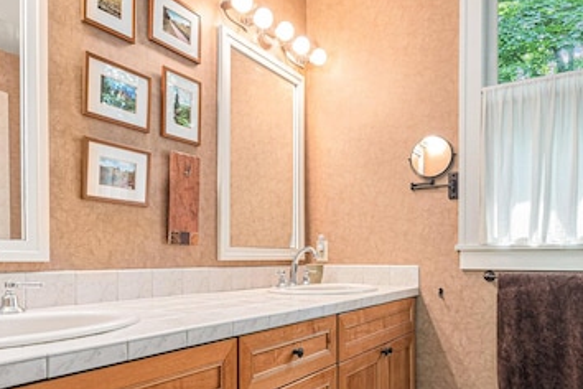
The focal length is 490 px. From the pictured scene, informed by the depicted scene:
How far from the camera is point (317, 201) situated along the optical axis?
2591 mm

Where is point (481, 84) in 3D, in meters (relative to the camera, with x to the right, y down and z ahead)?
(0.85, -0.48, 2.21)

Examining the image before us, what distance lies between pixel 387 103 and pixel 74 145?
1487mm

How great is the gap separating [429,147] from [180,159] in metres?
1.14

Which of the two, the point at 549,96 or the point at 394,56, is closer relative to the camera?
the point at 549,96

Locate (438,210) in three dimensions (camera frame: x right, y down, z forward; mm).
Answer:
(683, 79, 2238)

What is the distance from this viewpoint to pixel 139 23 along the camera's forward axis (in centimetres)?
178

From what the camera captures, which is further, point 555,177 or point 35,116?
point 555,177

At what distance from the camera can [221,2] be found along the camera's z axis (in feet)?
7.09

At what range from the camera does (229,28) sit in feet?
7.20

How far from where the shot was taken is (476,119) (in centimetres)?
219

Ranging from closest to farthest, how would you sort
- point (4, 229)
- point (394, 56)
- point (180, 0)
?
point (4, 229), point (180, 0), point (394, 56)

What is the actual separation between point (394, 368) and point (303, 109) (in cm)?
141

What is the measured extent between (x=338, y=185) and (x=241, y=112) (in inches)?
25.3

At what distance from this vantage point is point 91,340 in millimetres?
835

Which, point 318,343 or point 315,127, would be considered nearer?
point 318,343

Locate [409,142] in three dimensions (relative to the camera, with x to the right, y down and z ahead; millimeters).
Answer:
(567, -240, 2356)

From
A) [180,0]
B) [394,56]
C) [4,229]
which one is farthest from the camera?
[394,56]

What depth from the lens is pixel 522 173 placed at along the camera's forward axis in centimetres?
205

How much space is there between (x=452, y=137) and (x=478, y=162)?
17cm

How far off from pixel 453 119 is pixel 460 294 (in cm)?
79

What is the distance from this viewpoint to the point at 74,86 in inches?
60.9

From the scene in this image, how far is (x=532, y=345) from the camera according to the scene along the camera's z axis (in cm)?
189
